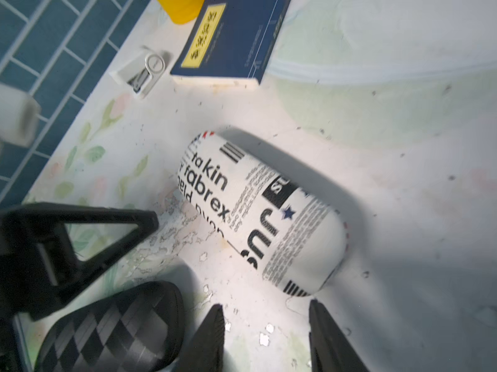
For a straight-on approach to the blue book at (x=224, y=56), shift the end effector 0.050 m left and 0.111 m up.
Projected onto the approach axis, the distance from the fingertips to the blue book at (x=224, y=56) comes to 0.221 m.
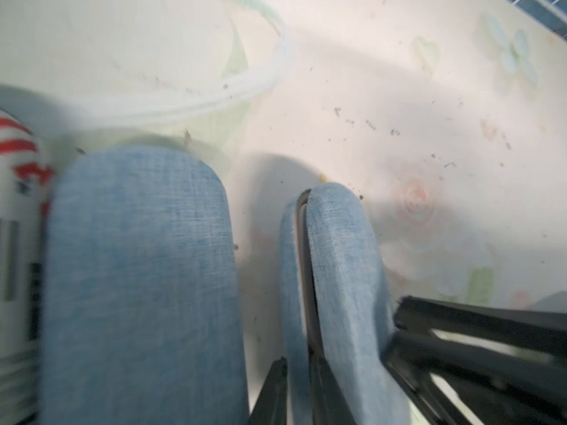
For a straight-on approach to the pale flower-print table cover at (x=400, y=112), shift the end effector 0.087 m right and 0.077 m up.
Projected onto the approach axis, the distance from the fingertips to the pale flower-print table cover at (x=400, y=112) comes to 0.161 m.
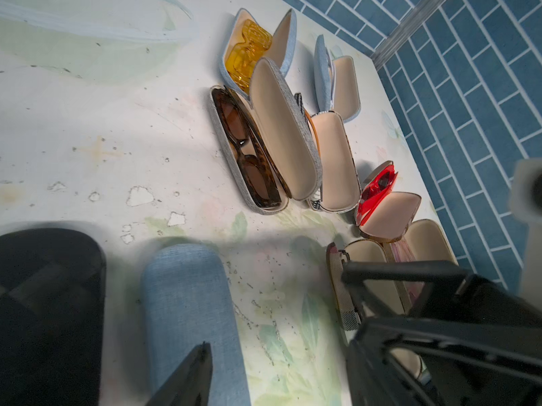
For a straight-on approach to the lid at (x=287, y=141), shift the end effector 0.009 m right and 0.042 m up.
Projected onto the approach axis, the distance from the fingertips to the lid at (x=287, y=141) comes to 0.199 m.
